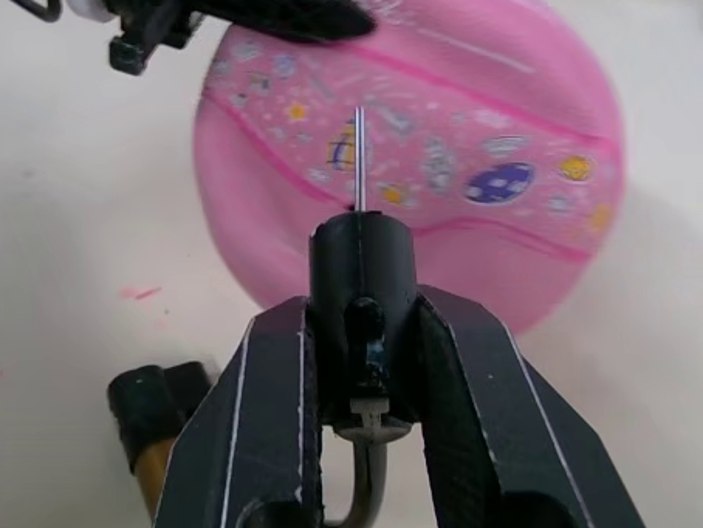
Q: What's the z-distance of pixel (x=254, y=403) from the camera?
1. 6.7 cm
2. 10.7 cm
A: 1
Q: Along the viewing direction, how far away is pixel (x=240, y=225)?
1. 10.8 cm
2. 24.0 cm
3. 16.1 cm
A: 2
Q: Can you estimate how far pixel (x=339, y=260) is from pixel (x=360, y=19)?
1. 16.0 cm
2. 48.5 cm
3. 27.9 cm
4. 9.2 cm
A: 1
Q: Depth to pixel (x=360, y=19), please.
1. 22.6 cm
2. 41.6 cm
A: 1
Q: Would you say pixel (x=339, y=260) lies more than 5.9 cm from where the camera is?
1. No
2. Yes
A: 2
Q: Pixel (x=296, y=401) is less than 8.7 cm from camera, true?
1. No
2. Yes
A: 2
